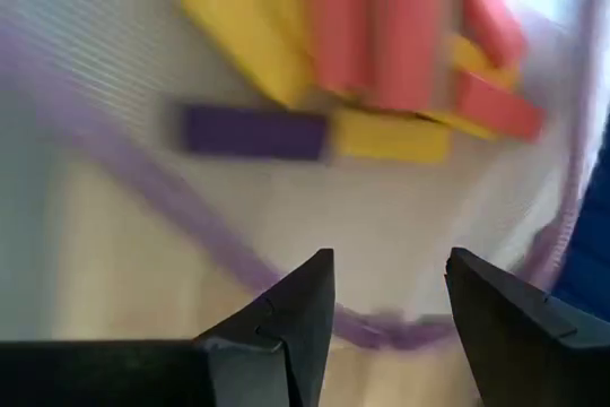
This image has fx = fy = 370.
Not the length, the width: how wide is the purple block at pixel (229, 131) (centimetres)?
2.2 cm
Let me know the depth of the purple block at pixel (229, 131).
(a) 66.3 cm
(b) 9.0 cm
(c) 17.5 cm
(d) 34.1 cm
(c) 17.5 cm
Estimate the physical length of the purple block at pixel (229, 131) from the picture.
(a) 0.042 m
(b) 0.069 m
(b) 0.069 m
